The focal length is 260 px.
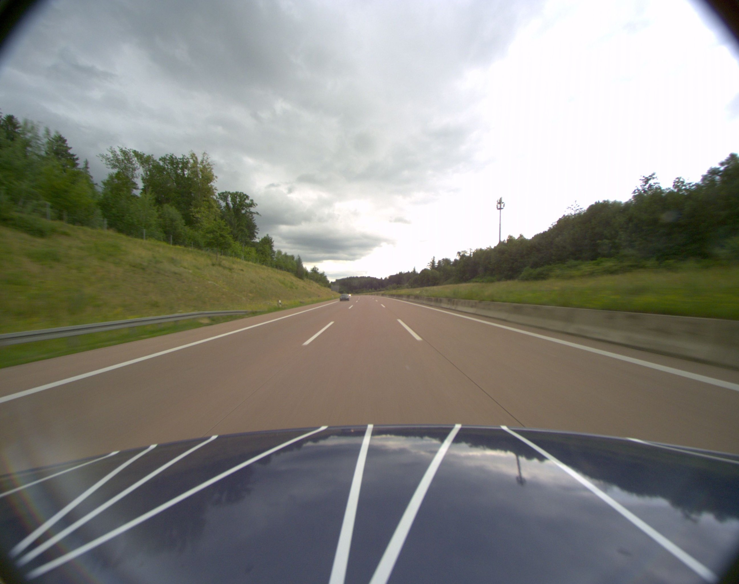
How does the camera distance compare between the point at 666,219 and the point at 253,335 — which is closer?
the point at 253,335

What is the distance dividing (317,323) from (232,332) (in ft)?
13.9

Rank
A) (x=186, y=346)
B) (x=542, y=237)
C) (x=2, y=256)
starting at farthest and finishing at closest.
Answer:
(x=542, y=237) > (x=2, y=256) > (x=186, y=346)

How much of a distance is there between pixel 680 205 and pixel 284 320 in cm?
5385

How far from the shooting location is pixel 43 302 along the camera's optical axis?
12.3m

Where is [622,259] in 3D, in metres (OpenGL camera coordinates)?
(35.70, 4.99, -36.85)

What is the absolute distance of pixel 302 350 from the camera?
7606 mm

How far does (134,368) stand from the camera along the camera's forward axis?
20.8 feet

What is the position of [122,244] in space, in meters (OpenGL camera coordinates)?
(-25.42, 5.14, -26.53)

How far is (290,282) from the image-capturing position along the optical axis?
68.6 m

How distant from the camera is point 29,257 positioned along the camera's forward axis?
15.5m

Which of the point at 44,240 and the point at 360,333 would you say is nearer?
the point at 360,333

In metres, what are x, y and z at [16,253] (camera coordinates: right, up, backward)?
(-20.34, 2.40, -14.88)

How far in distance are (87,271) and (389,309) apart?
71.1ft

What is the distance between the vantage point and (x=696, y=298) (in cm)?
559

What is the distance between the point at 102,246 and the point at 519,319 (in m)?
32.1

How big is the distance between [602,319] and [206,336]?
13892mm

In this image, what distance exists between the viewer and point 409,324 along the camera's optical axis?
1251cm

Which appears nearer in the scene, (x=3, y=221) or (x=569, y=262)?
(x=3, y=221)

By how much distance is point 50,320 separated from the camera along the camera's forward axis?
37.7 feet

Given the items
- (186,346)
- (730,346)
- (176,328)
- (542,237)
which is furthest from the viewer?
(542,237)

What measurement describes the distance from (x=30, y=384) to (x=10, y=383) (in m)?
0.56

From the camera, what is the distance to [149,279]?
72.3 ft
